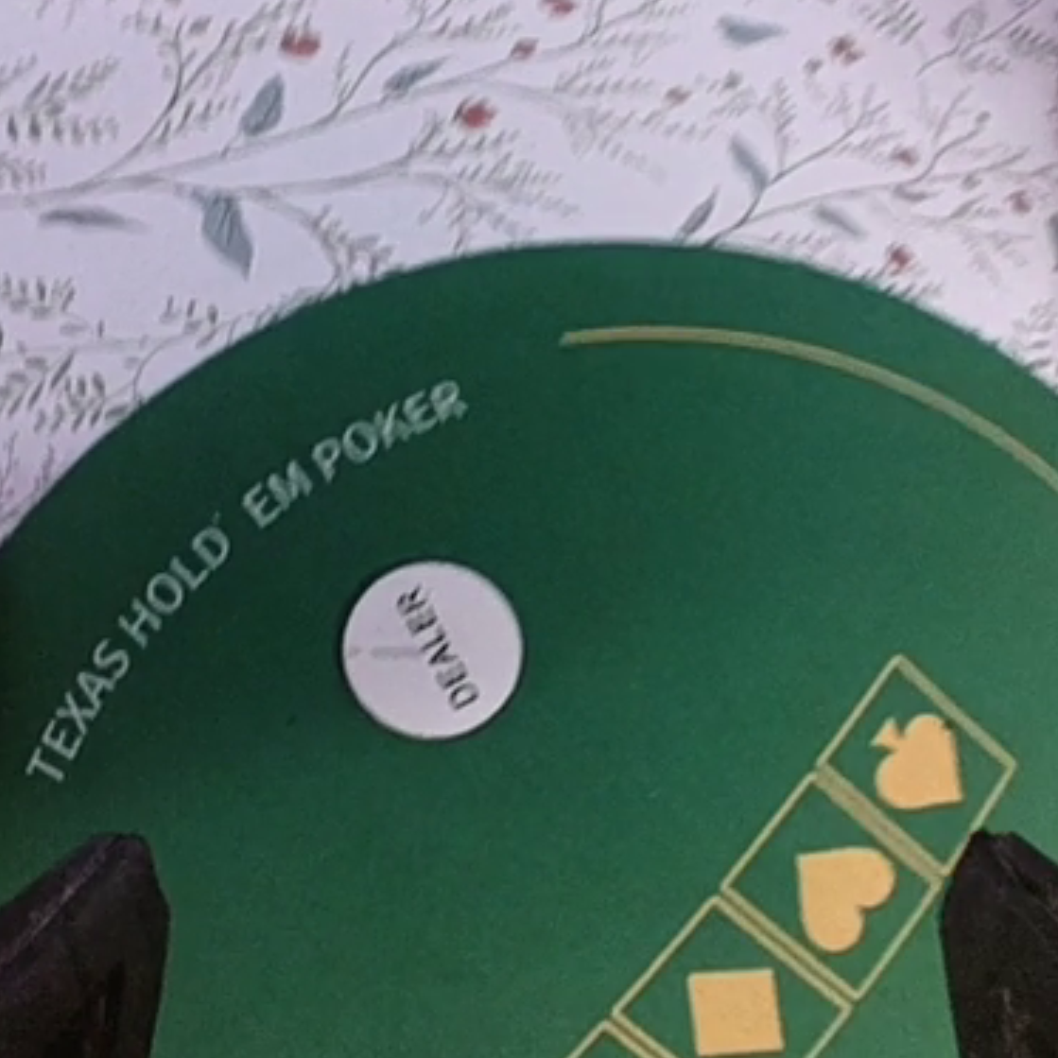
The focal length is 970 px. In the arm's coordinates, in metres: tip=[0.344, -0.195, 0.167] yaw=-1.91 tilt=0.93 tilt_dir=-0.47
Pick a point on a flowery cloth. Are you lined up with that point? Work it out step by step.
Flowery cloth: pixel (26, 140)
Where the gripper would land, going straight down: (452, 879)
Gap right in the image ≈ -0.166 m
Gap up in the image ≈ 0.226 m
Image right, in the arm's axes = (cos(yaw), sin(yaw)) = (cos(-1.91), sin(-1.91)) = (-0.333, -0.943)
Image up, in the arm's axes = (-sin(yaw), cos(yaw)) = (0.943, -0.333)
Move = gap right × image right + gap up × image up = -0.166 × (-0.333, -0.943) + 0.226 × (0.943, -0.333) = (0.268, 0.081) m
Goal = tip + move = (0.344, -0.195) + (0.268, 0.081) = (0.612, -0.114) m
Distance to move = √(0.268² + 0.081²) = 0.280 m
Lined up (within 0.02 m)? 0.280 ≥ 0.02, so no
